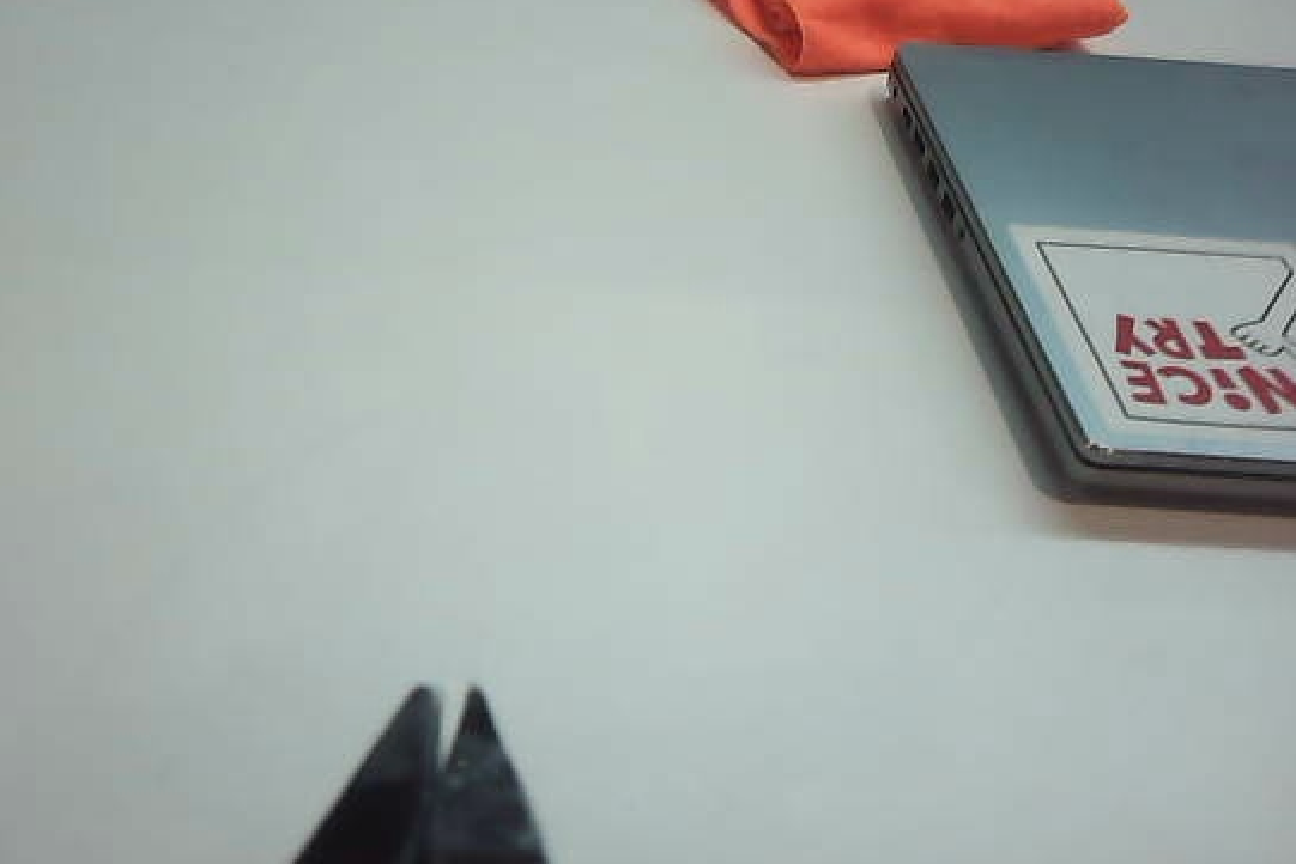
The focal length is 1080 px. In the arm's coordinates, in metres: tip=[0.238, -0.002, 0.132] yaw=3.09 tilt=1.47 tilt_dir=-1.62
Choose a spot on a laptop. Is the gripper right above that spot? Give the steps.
Laptop: pixel (1134, 269)
Where the gripper would land: below the image
Offset right in the image ≈ 0.184 m
Offset up in the image ≈ 0.222 m
Image right, in the arm's axes = (cos(yaw), sin(yaw)) = (cos(3.09), sin(3.09)) = (-0.999, 0.052)
Image up, in the arm's axes = (-sin(yaw), cos(yaw)) = (-0.052, -0.999)
Move = offset right × image right + offset up × image up = 0.184 × (-0.999, 0.052) + 0.222 × (-0.052, -0.999) = (-0.195, -0.212) m
Goal = tip + move = (0.238, -0.002) + (-0.195, -0.212) = (0.043, -0.214) m
Length of the move = √((-0.195)² + (-0.212)²) = 0.288 m
Lined up (within 0.02 m)? 0.288 ≥ 0.02, so no
